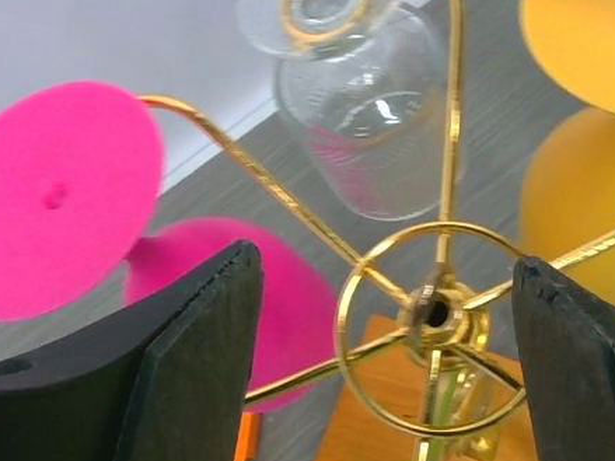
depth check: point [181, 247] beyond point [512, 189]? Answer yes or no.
No
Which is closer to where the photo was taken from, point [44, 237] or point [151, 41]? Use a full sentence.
In the depth comparison of point [44, 237] and point [151, 41], the closer one is point [44, 237].
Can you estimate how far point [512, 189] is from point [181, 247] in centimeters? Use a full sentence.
The actual distance between point [181, 247] and point [512, 189] is close to 34.2cm.
